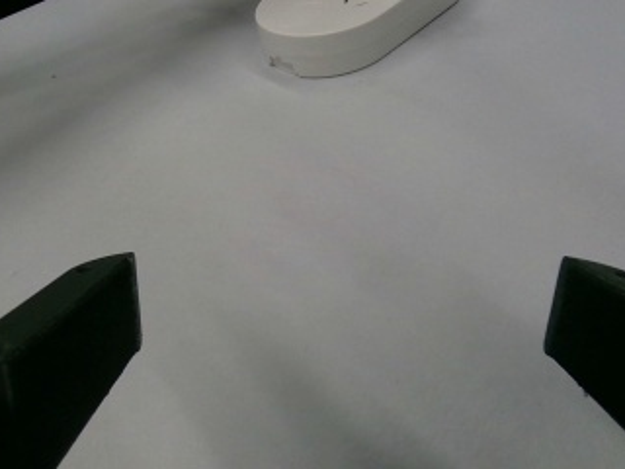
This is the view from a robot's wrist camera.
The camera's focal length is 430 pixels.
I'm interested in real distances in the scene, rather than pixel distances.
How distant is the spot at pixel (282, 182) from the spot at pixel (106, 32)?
29.6 centimetres
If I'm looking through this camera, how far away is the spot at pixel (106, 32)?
39.5 centimetres
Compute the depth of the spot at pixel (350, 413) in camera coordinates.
14.9 centimetres
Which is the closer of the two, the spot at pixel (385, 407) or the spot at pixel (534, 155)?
The spot at pixel (385, 407)
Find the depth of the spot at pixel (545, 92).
23.6 centimetres
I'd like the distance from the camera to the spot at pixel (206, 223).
21.7 centimetres
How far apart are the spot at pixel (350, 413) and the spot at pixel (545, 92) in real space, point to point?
20.1 centimetres
